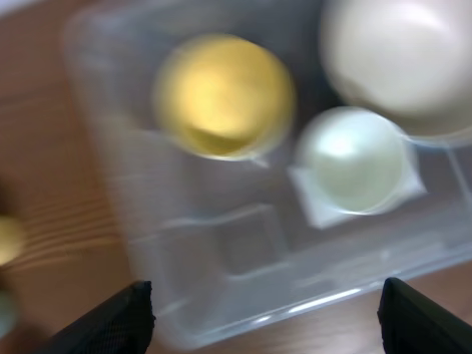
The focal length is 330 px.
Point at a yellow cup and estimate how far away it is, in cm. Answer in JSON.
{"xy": [223, 90], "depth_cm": 36.3}
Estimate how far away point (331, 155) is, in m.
0.249
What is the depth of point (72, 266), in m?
0.402
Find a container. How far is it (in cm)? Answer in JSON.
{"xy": [244, 267], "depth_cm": 37.6}
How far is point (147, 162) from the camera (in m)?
0.401
